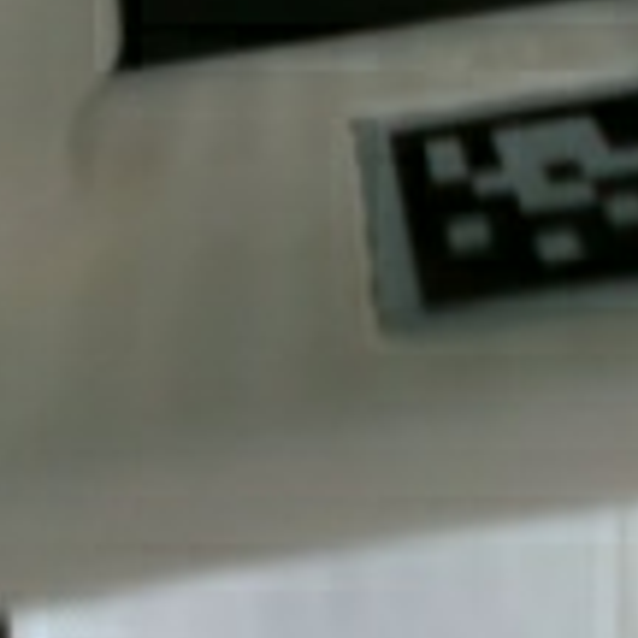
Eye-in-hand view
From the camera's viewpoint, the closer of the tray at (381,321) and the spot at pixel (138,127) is the tray at (381,321).
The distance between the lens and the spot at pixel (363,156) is 7 cm.
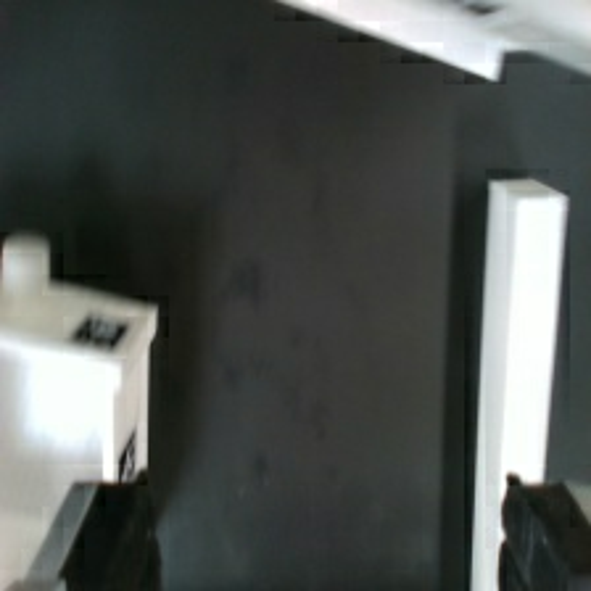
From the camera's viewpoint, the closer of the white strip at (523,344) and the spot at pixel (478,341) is the white strip at (523,344).
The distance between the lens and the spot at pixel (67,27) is 21 cm.
